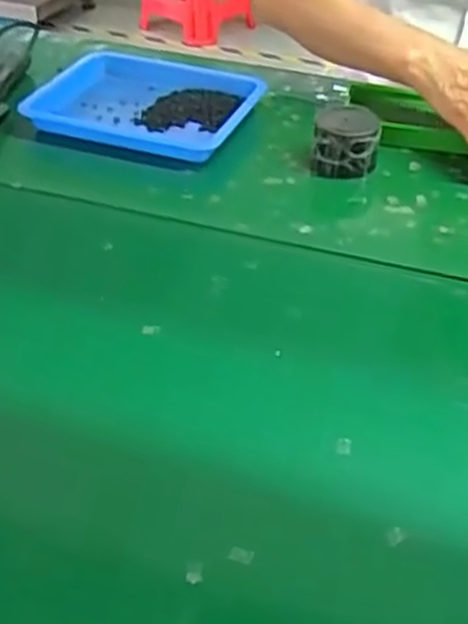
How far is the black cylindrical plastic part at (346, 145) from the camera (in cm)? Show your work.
Endpoints: (346, 104), (346, 178)
Actual span ≈ 7.2 cm
Span in the image = 178 - 104 = 74 px
Focal length ≈ 790 px
Depth = focal length · actual span / span in the image = 790 · 7.2 / 74 = 76.9 cm
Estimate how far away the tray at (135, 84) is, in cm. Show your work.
Endpoints: (17, 110), (266, 87)
Actual span ≈ 26.9 cm
Span in the image = √((266 - 17)² + (110 - 87)²) = 250 px
Depth = focal length · actual span / span in the image = 790 · 26.9 / 250 = 85.0 cm
